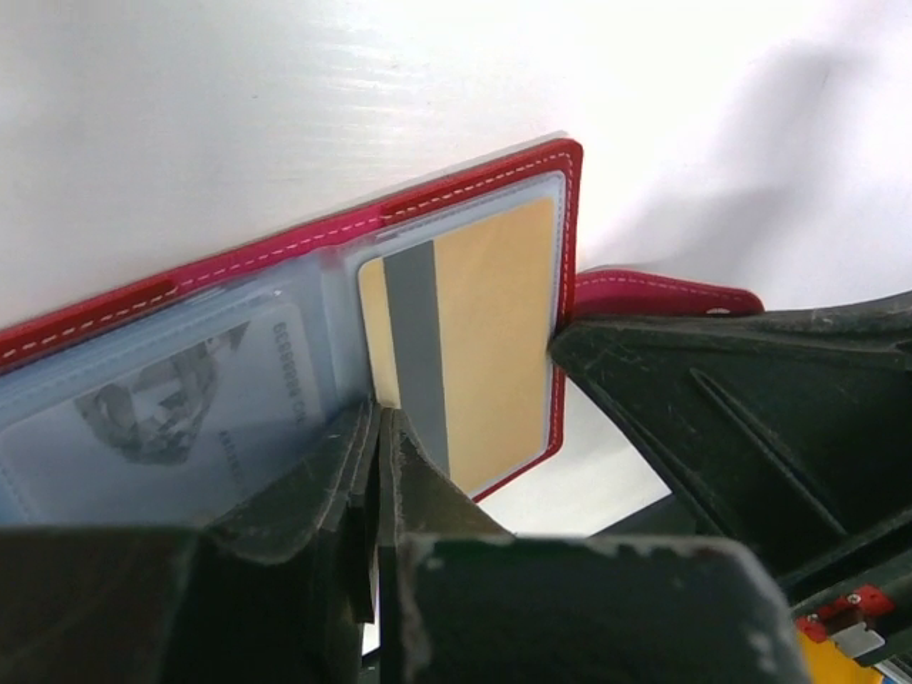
**The gripper stays where it is. In which sideways direction in the picture should the card holder @ [50, 423] be moved to line up with it?**
Right

**From the gold-tan card, is the card holder @ [50, 423] down or up in the frame?**
Down

**Looking at the image, are the gripper's fingertips to the left or to the right of the gold-tan card?**
Left

